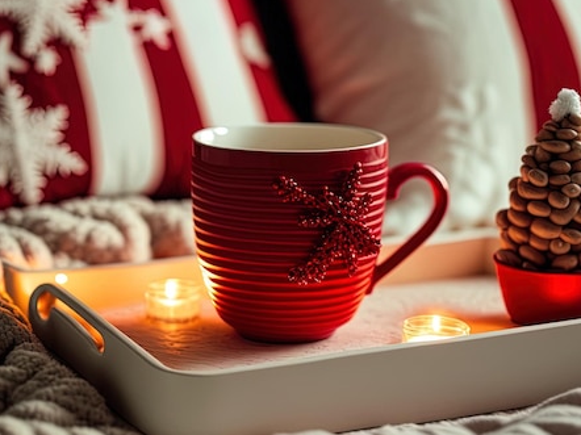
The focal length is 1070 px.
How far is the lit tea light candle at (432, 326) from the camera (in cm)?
81.0
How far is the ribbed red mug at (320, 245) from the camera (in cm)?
74.4
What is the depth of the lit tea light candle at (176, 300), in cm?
83.8
